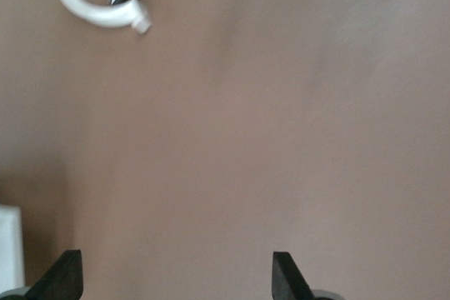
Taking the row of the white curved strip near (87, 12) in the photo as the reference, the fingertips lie below it.
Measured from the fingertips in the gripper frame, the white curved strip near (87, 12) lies 4.7 inches left, 8.0 inches up and 9.1 inches forward.
